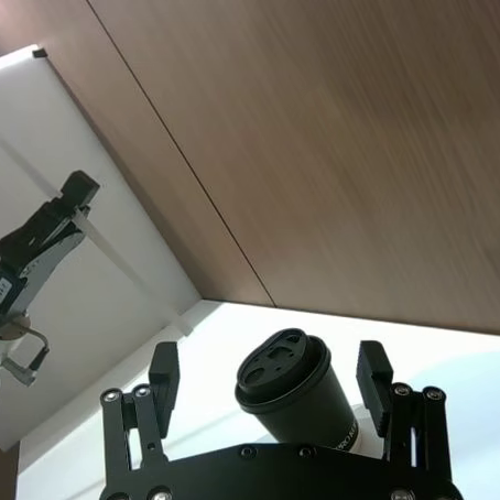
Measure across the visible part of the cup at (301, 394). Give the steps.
Physical size: about 7.8 cm
Edges: (251, 414), (339, 381)
Size in the image = sqrt((339 - 251)^2 + (414 - 381)^2) = 94 px
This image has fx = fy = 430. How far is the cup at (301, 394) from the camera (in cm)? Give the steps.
Distance = focal length * physical size / size in the image = 430 * 7.8 / 94 = 35.7 cm
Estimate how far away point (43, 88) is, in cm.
83.8
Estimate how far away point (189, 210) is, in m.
0.783
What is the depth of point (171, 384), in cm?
15.3
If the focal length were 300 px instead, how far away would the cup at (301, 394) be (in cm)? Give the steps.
Distance = focal length * physical size / size in the image = 300 * 7.8 / 94 = 24.9 cm
